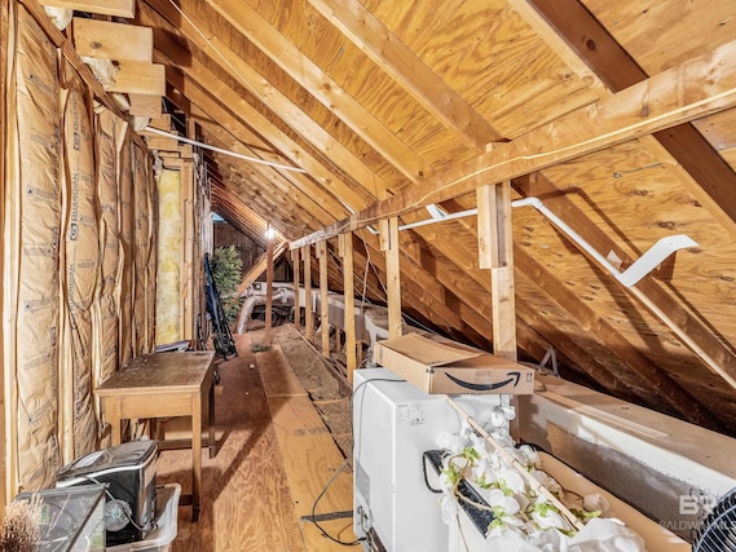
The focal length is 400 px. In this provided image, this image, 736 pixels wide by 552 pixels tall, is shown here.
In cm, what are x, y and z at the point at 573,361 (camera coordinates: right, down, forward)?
(162, 68, 320)

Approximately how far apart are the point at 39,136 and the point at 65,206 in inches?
12.9

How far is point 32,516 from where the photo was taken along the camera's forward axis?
1.08 meters

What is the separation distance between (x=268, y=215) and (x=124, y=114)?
3.87 meters

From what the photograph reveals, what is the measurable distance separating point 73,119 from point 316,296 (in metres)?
5.69

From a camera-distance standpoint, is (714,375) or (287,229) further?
(287,229)

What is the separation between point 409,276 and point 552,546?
9.40ft

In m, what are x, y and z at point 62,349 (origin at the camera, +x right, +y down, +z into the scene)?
(-1.27, 0.31, 1.59)

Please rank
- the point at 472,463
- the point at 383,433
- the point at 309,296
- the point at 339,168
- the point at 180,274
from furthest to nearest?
the point at 309,296 → the point at 180,274 → the point at 339,168 → the point at 383,433 → the point at 472,463

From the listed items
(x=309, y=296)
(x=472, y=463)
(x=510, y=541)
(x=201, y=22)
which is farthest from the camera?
(x=309, y=296)

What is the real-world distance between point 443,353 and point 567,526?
842 mm

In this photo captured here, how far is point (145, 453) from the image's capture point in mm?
1502

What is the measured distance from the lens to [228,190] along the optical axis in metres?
6.89

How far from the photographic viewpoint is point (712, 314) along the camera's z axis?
5.55 feet

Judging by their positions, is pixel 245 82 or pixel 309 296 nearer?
pixel 245 82

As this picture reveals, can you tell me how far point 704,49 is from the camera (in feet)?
2.97

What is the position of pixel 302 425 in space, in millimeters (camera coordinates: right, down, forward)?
(-516, 1164, 3049)

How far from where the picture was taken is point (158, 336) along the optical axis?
3424mm

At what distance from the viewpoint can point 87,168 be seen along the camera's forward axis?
70.6 inches

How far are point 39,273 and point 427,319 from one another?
4156 mm

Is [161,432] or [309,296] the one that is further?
[309,296]

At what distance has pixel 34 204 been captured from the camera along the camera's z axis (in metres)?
1.35

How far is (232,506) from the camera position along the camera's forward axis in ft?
6.69
